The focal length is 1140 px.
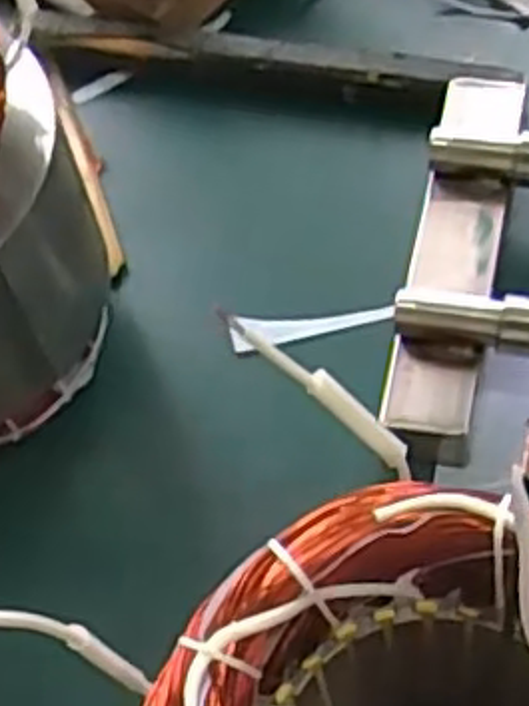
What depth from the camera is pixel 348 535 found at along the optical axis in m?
0.277

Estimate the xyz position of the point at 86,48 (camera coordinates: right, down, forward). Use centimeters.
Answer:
(-9.0, -15.5, 61.8)

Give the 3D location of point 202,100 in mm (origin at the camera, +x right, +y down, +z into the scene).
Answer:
(-31, -129, 611)

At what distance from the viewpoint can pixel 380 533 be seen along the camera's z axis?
0.901 feet

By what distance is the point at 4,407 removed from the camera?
0.474 m

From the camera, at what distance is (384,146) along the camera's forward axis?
0.581 m

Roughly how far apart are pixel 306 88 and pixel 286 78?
0.011 m

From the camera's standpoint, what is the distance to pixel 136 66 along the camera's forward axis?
2.017 ft

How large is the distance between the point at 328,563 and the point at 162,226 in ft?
1.051

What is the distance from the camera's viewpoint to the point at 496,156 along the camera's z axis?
519 mm

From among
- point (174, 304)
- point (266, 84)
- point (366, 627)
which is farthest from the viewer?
point (266, 84)

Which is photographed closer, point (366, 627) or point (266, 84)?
point (366, 627)

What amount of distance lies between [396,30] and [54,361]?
0.274 meters

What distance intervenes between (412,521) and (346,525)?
1.6 cm

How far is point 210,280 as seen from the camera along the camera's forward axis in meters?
0.546

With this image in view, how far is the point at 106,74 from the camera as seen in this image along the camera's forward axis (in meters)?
0.620

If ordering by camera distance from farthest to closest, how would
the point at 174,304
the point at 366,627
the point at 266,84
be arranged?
the point at 266,84 → the point at 174,304 → the point at 366,627

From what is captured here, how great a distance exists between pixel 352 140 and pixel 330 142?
0.037ft

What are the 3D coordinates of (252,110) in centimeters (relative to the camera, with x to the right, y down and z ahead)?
(-0.5, -12.3, 60.7)

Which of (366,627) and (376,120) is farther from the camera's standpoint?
(376,120)

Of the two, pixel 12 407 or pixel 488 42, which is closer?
pixel 12 407

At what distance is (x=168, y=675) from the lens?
0.265 metres

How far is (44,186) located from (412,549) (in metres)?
0.228
